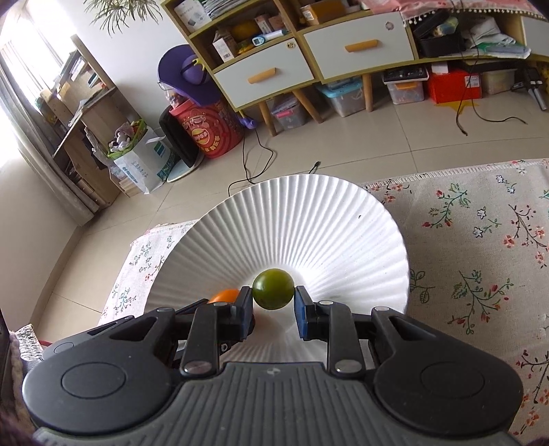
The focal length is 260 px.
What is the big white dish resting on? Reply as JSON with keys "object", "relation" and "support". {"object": "white dish", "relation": "on", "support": "floral tablecloth"}
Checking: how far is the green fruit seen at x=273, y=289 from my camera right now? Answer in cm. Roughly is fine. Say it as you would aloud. thirteen centimetres
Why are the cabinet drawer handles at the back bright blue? They aren't blue, the drawer handles are a light wood colour.
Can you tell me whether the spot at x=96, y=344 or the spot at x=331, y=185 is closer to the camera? the spot at x=96, y=344
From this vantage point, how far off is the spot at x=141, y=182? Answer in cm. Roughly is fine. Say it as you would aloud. one hundred thirty-four centimetres
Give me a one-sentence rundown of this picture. A black gripper is at a round green fruit over a white dish on a patterned table, with an orange item partly hidden behind it and a cluttered room with cabinets in the background.
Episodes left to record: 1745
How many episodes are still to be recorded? There are 1745 episodes left to record.
